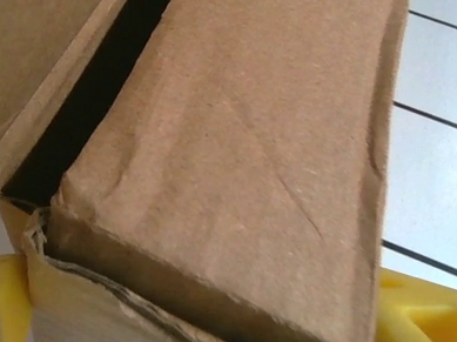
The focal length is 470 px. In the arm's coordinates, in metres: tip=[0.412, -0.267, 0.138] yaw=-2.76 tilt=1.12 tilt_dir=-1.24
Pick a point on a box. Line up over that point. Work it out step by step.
Box: pixel (205, 201)
Going straight down, the gripper lands at: (173, 280)
Error right in the picture ≈ 0.001 m
Error up in the picture ≈ 0.003 m
Picture right, in the arm's axes = (cos(yaw), sin(yaw)) = (cos(-2.76), sin(-2.76)) = (-0.928, -0.372)
Picture up, in the arm's axes = (-sin(yaw), cos(yaw)) = (0.372, -0.928)
Move = error right × picture right + error up × picture up = 0.001 × (-0.928, -0.372) + 0.003 × (0.372, -0.928) = (0.000, -0.003) m
Goal = tip + move = (0.412, -0.267) + (0.000, -0.003) = (0.412, -0.270) m
Length of the move = √(0.000² + (-0.003)²) = 0.003 m
Lined up to begin with (within 0.02 m)? 0.003 < 0.02, so yes
